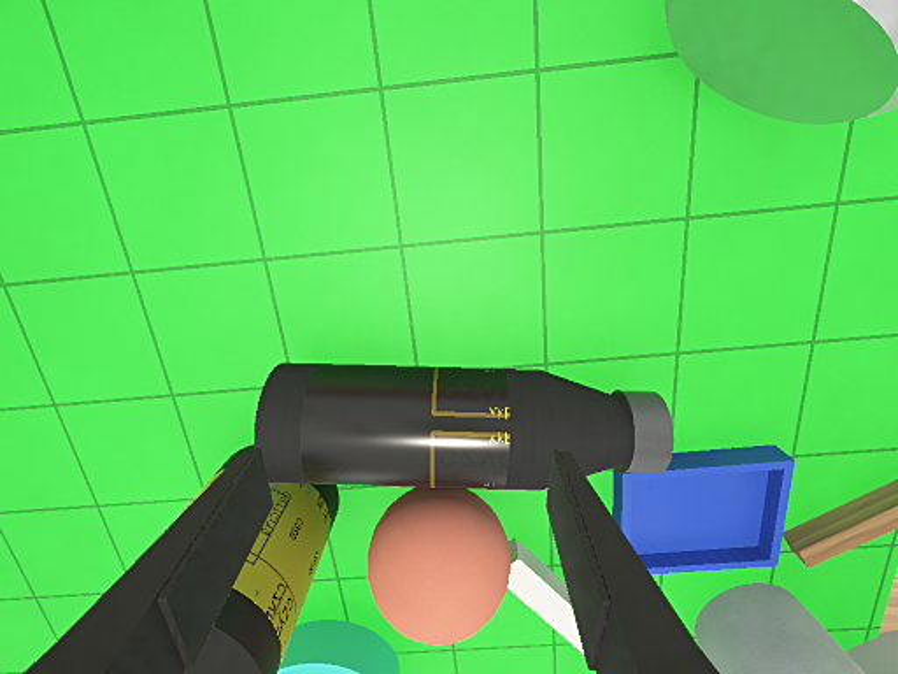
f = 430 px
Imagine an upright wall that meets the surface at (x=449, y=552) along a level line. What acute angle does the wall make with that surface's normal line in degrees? 50
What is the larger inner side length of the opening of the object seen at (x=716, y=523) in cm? 6
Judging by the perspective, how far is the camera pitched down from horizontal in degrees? 72
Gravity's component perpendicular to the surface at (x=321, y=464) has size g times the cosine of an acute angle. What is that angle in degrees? 10
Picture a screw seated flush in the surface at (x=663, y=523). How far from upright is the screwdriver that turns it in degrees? 0
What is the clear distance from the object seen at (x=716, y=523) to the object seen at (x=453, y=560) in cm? 5
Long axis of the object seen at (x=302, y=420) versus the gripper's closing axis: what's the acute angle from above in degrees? 1
